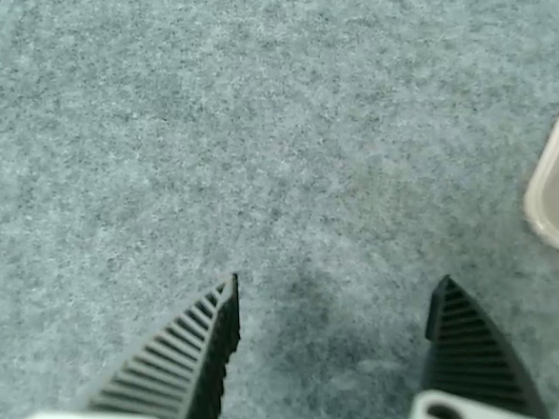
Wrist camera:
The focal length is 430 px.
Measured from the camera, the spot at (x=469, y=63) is 7 inches away.
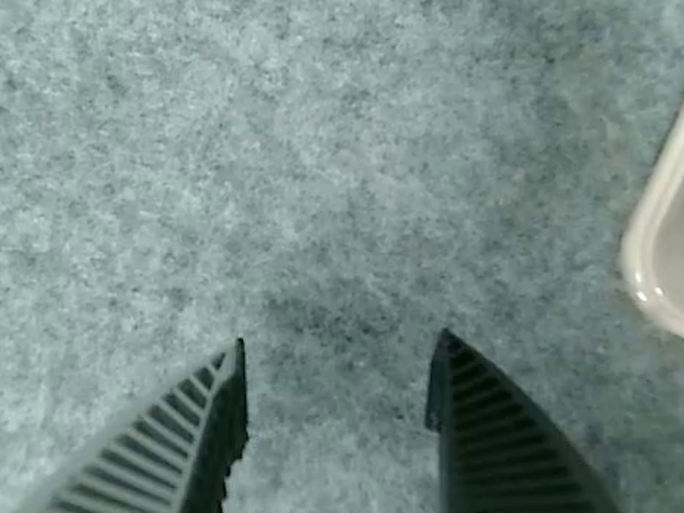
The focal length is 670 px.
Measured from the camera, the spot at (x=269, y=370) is 5 inches away.
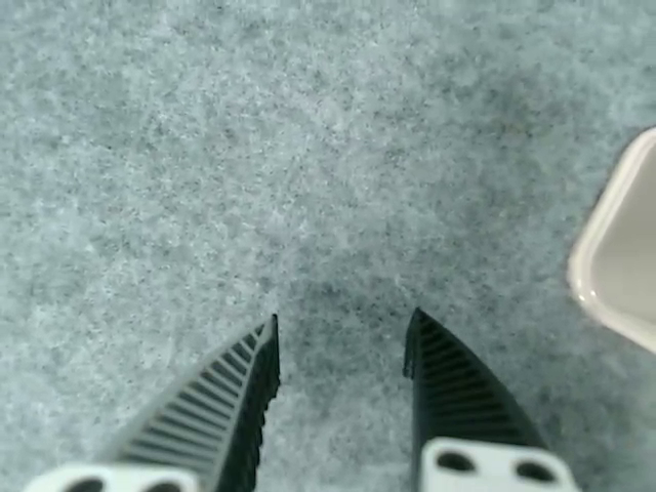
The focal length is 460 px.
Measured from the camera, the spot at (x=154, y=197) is 5 inches away.
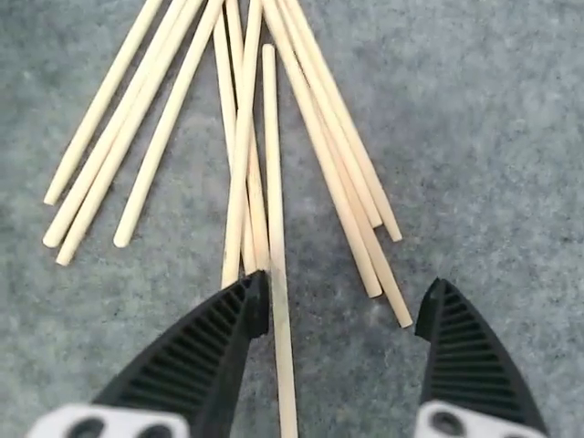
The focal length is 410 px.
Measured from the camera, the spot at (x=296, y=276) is 6 inches away.
